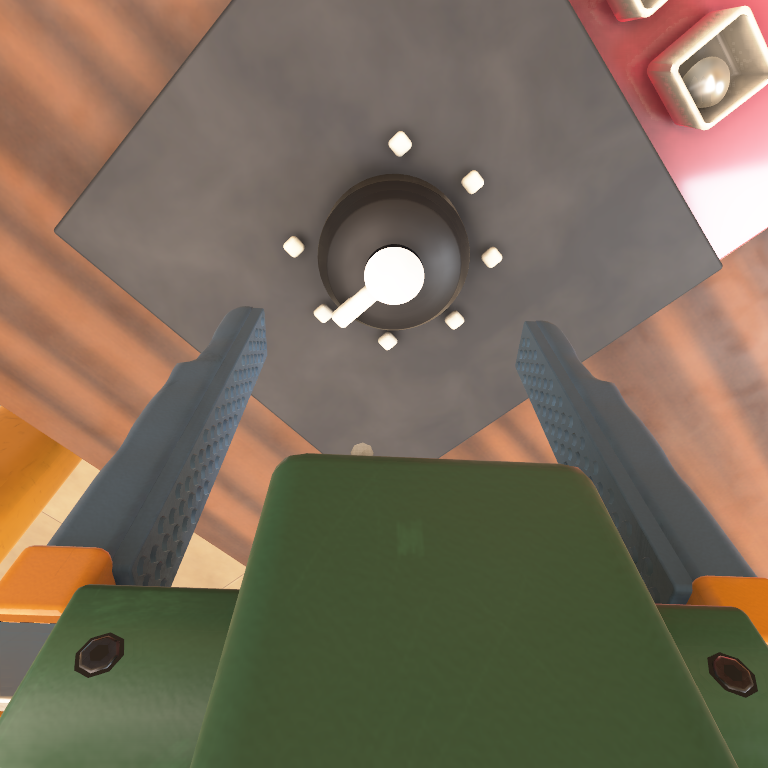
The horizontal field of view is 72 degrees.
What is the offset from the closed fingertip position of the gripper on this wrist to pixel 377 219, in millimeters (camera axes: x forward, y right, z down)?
(35, -6, -49)

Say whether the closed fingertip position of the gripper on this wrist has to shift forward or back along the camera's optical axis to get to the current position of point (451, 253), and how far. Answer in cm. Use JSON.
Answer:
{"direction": "forward", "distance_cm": 4.4}

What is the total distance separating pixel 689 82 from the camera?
0.230 m

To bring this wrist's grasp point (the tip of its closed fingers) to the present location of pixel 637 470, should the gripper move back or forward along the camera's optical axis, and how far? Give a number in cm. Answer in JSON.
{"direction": "back", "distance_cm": 6.7}

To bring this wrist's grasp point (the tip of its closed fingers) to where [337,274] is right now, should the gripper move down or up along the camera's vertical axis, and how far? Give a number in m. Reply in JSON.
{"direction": "up", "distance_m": 0.030}

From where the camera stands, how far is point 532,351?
0.155 meters

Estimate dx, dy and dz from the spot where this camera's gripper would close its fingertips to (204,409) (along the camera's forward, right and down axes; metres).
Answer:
(-0.055, -0.042, 0.020)

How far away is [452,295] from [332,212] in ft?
0.200

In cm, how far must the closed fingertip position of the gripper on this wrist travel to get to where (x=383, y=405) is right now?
11.9

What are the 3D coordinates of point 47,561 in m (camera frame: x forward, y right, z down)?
(0.073, -0.047, 0.025)

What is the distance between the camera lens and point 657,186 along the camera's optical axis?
0.225 m

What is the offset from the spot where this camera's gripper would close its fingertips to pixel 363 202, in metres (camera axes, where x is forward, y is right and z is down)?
(0.038, -0.011, -0.057)

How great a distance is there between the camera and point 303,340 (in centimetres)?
26.4

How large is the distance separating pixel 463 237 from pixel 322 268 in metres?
0.061

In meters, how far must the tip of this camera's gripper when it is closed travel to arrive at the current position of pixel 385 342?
0.091

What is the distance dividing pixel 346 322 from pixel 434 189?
6.6 cm

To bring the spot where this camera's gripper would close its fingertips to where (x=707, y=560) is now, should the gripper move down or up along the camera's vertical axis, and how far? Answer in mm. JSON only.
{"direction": "down", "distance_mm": 43}

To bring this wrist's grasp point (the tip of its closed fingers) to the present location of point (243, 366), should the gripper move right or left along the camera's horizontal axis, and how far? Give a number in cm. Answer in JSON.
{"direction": "left", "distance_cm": 4.0}

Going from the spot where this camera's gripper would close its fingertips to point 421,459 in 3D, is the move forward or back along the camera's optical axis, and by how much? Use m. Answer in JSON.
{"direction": "back", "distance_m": 0.117}

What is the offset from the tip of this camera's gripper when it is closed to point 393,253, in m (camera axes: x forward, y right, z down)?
(0.037, 0.001, -0.036)
